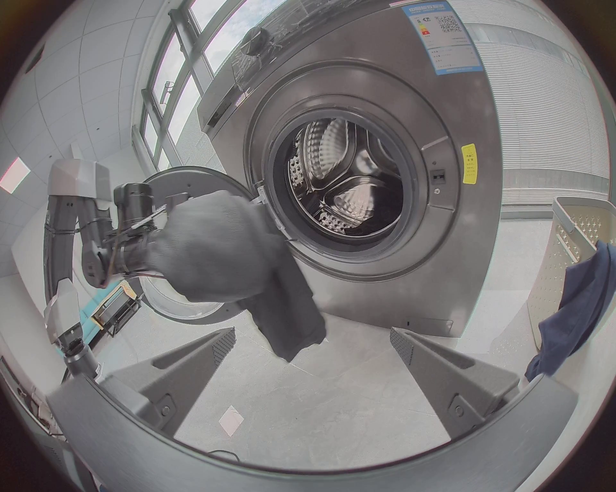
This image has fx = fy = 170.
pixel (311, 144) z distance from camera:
0.563 metres
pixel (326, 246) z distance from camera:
0.420 metres
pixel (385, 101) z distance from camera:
0.171 metres
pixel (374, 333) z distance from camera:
0.463 metres
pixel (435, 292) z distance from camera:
0.301 metres
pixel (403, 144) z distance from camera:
0.194 metres
